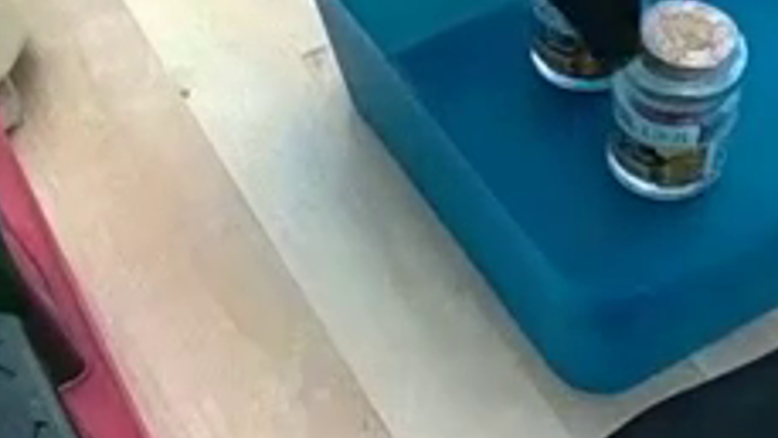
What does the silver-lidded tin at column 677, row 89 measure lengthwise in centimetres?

6.4

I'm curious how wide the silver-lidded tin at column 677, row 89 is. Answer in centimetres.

3.9

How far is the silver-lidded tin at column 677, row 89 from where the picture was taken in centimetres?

33.0

